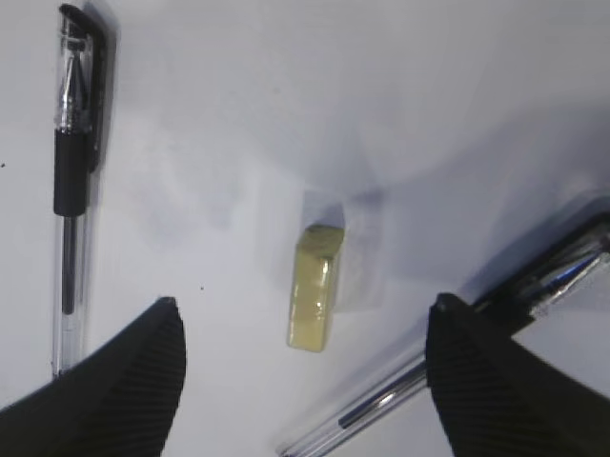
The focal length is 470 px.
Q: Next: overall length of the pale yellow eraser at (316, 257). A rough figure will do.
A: 0.04 m
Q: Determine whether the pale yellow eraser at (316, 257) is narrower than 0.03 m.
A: yes
